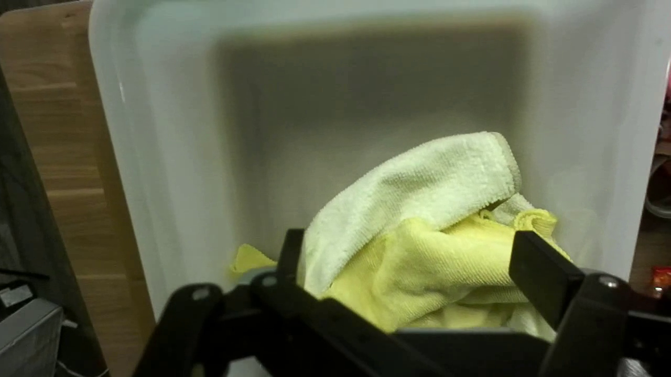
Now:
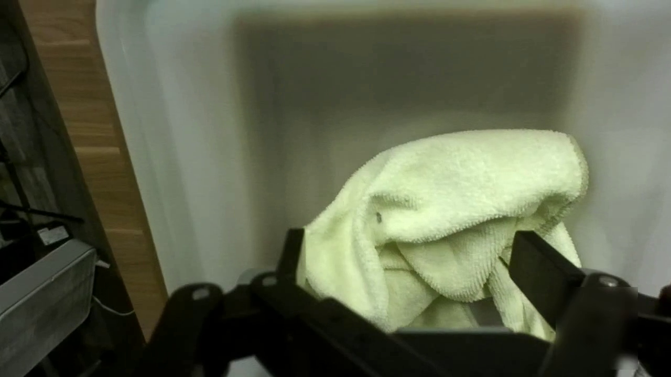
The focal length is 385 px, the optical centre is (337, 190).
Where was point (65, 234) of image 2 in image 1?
[28, 294]
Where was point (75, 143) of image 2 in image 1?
[47, 187]
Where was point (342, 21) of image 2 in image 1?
[320, 44]
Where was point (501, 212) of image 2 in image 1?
[479, 207]
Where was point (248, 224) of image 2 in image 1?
[235, 245]
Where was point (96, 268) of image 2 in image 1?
[62, 328]
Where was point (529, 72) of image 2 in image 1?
[491, 83]
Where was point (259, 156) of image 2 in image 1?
[244, 176]
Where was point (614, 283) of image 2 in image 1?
on the gripper
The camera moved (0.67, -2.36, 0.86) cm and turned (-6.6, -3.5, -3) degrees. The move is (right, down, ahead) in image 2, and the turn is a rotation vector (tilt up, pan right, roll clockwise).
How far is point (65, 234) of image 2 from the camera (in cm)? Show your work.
Match in image 1: (28, 294)
Lens distortion: small
Without the rotation = (28, 294) rotated by (6.6, 3.5, 3) degrees = (67, 230)
Shift in y = 230 − 234 = -4 px, too small to triangulate
Depth ≈ 176.1 cm
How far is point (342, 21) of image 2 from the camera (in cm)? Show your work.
Match in image 1: (320, 44)
Lens distortion: small
Without the rotation = (320, 44) rotated by (6.6, 3.5, 3) degrees = (353, -9)
Shift in y = -9 − 21 = -30 px
Pixels from centre = -9 − 190 = -199 px
Depth = (focal length × move down − pixels from centre × move ahead) ÷ shift = (385 × (-2.36) − (-199) × 0.86) ÷ (-30) = (-908.6 − (-171.14)) ÷ (-30) = -737.46 ÷ (-30) = 24.6 cm
